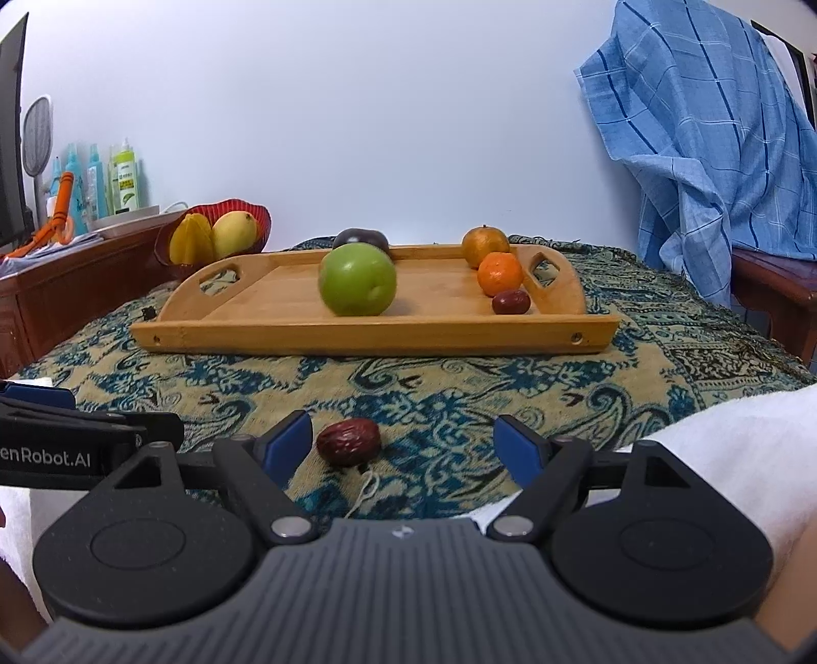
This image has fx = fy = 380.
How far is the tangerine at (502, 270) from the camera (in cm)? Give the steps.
Actual span ≈ 4.1 cm
Opposite edges: (477, 279), (521, 265)
Apparent span = √((521 − 477)² + (279 − 265)²) = 46 px
Depth = focal length × actual span ÷ apparent span = 380 × 4.1 ÷ 46 = 33.9 cm
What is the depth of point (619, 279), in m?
0.411
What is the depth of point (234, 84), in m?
0.675
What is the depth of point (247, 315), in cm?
32.4
